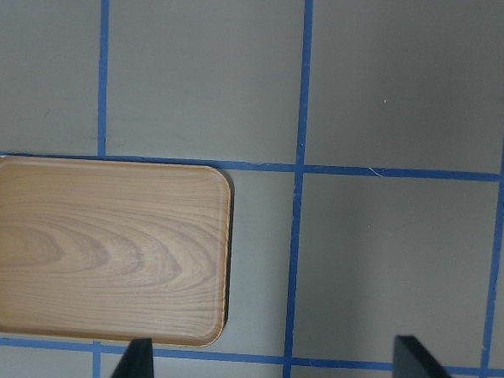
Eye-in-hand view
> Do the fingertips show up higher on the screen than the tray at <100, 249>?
No.
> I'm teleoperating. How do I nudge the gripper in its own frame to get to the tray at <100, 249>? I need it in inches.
Left by 7.5 in, then down by 1.4 in, then forward by 13.1 in.
